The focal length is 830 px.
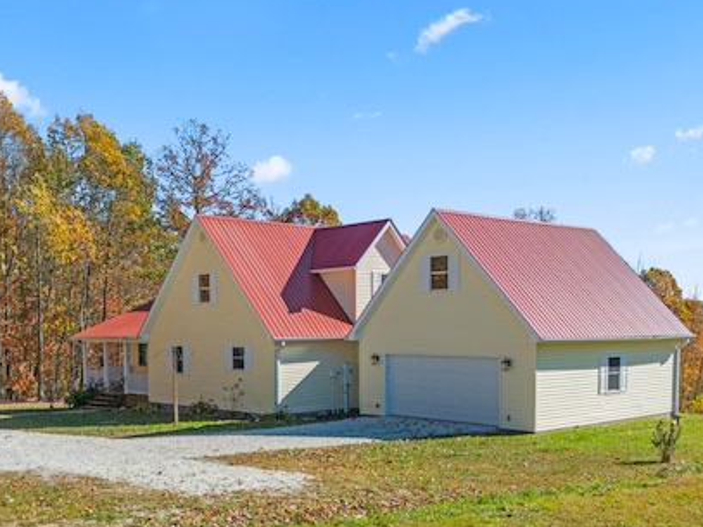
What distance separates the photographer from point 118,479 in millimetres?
13320

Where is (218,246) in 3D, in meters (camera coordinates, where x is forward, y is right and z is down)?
(25.85, -4.16, -0.54)

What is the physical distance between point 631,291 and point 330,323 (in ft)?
29.8

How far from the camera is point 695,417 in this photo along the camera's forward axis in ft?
81.3

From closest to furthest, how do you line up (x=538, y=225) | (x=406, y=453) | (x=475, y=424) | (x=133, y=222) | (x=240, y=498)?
(x=240, y=498) → (x=406, y=453) → (x=475, y=424) → (x=538, y=225) → (x=133, y=222)

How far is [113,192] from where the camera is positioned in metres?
40.3

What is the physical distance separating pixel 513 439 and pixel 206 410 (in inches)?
413

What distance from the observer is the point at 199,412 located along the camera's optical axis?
25.3 metres

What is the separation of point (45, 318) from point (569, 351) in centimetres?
2872

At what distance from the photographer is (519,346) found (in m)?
20.3

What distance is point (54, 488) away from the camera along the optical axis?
41.4 ft

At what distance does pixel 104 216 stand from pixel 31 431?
794 inches

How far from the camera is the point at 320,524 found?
9781 mm

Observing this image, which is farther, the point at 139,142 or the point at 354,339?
the point at 139,142

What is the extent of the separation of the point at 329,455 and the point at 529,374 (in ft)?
20.5

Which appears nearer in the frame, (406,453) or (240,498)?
(240,498)

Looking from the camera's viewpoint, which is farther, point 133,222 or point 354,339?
point 133,222

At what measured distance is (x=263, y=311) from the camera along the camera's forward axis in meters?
24.2

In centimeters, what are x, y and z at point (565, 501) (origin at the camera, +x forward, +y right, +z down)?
(1078, 278, 310)

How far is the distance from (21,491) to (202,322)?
1399cm

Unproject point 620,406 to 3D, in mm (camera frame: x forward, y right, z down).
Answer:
(22449, 7286, 3878)

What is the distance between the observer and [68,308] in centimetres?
4106

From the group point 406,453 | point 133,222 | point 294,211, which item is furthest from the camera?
point 294,211
